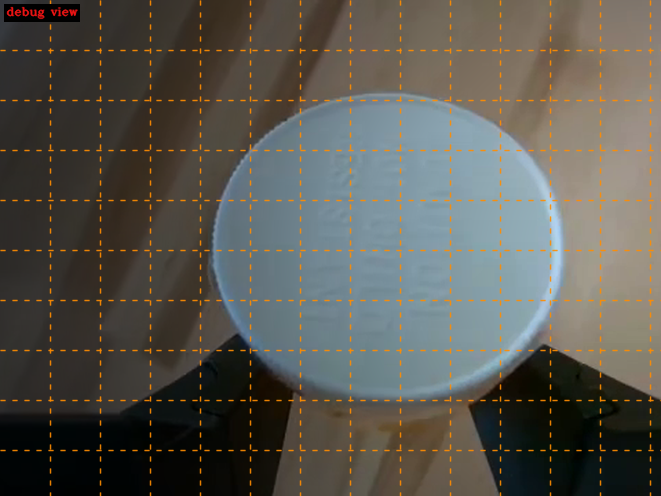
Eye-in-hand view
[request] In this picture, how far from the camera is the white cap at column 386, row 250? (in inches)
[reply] 2.5 inches
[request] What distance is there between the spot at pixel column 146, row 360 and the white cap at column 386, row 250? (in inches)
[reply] 6.1 inches
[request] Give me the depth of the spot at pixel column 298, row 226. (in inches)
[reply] 2.6 inches
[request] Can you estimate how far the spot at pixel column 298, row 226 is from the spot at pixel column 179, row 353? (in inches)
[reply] 5.4 inches
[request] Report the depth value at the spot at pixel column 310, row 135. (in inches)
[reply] 2.8 inches
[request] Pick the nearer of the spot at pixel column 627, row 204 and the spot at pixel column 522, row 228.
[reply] the spot at pixel column 522, row 228
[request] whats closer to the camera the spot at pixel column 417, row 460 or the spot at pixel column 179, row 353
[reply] the spot at pixel column 417, row 460
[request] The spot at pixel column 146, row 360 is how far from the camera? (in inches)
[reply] 7.3 inches
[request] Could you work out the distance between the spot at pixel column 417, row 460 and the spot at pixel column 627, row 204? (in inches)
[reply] 4.3 inches
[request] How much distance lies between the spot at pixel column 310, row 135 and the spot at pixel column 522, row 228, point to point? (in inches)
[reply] 1.4 inches
